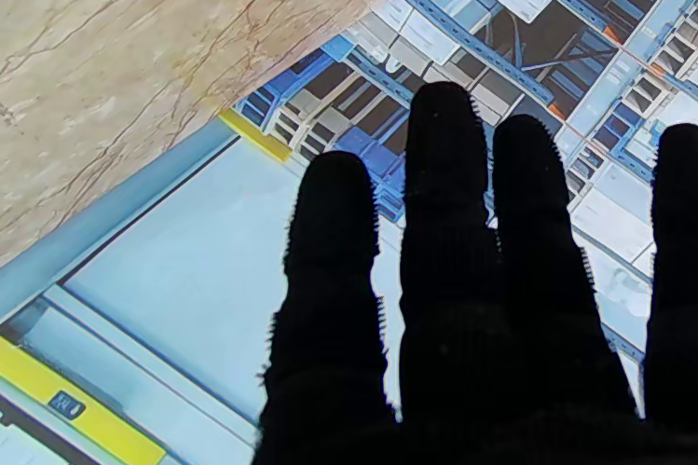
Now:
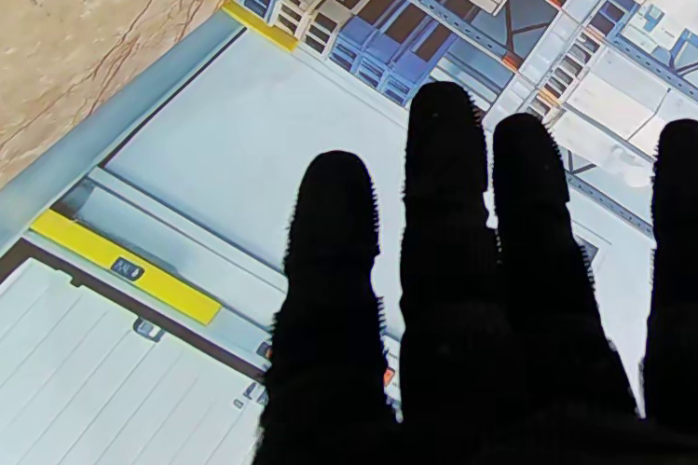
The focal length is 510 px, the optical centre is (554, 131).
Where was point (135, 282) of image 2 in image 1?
[73, 422]
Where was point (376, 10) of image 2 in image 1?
[377, 121]
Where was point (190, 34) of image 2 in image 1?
[180, 143]
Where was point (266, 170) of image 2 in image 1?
[240, 292]
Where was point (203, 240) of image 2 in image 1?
[158, 372]
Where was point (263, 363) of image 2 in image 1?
out of view
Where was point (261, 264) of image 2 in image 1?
[219, 402]
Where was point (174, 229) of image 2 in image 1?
[128, 358]
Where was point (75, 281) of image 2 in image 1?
[4, 419]
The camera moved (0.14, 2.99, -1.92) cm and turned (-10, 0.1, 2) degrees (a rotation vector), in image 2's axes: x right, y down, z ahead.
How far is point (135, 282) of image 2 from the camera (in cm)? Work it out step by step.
In image 1: (73, 422)
Lens distortion: too large to triangulate
Estimated depth ≈ 37.9 cm
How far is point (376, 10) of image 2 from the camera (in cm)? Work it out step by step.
In image 1: (377, 121)
Lens distortion: small
With the camera's turn undone = (377, 121) rotated by (10, -0.1, -2) degrees = (371, 37)
Shift in y = 37 − 10 = 27 px
Pixels from centre = 37 − 131 = -94 px
Depth = (focal length × move down − pixels from centre × move ahead) ÷ shift = (510 × 2.99 − (-94) × (-1.92)) ÷ 27 = (1524.9 − 180.48) ÷ 27 = 1344.42 ÷ 27 = 49.8 cm
